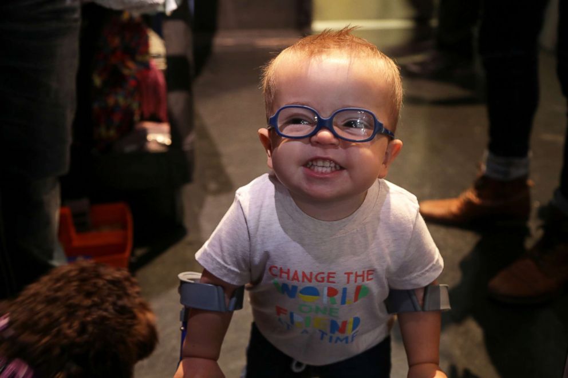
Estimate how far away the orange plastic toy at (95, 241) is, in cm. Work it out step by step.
Edges: (58, 235), (133, 235)
Real span ≈ 20.3 cm
Span in the image = 133 - 58 = 75 px
Focal length ≈ 590 px
Depth = focal length * real span / span in the image = 590 * 20.3 / 75 = 159.7 cm
